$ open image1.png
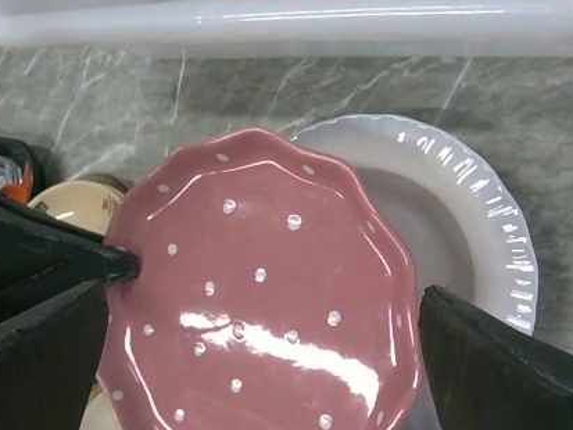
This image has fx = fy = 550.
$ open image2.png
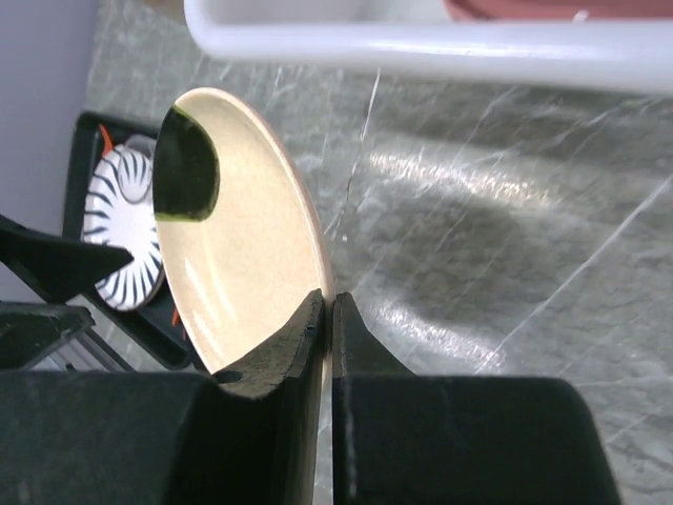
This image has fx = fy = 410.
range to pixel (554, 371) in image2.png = 24.4cm.
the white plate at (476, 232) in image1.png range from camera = 27.5cm.
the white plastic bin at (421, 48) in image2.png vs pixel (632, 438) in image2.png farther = Pixel (632, 438) in image2.png.
